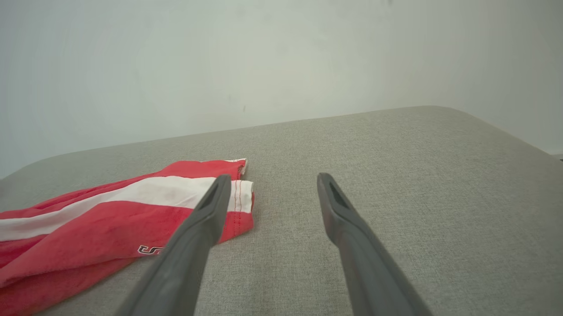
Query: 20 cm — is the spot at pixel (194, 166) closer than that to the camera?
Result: no
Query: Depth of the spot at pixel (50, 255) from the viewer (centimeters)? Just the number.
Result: 16.5
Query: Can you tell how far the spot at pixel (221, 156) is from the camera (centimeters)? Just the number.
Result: 35.2
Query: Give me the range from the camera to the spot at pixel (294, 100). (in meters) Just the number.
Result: 0.633
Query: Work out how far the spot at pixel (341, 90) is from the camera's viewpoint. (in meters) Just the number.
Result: 0.615
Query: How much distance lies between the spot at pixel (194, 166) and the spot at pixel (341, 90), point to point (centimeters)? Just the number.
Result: 50.3
